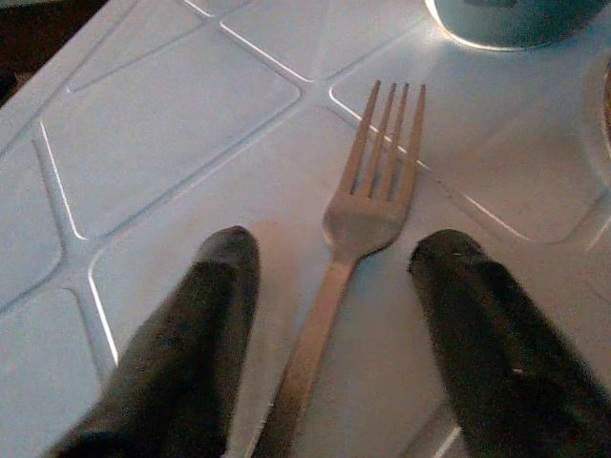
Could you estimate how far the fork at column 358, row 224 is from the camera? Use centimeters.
11.3 centimeters
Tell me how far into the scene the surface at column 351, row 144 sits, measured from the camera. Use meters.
0.134 meters
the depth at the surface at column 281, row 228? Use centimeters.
12.4 centimeters
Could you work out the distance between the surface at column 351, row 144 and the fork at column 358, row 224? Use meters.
0.035 meters
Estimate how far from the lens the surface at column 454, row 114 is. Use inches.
5.3 inches
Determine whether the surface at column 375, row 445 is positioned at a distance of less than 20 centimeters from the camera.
yes
